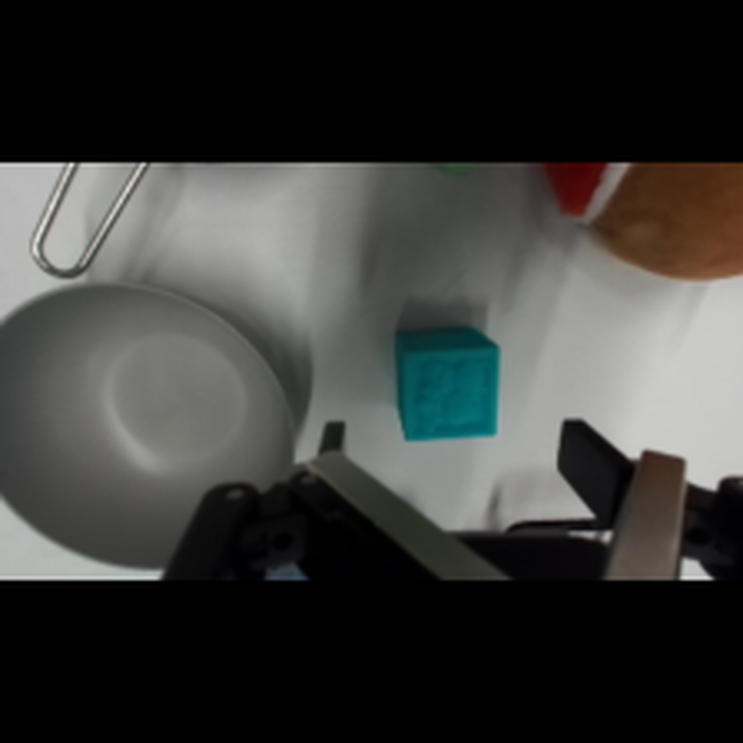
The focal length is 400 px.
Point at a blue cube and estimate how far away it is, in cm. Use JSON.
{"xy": [446, 379], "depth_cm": 23.3}
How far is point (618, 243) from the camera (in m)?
0.23
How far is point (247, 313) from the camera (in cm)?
25.9
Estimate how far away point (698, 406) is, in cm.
29.3
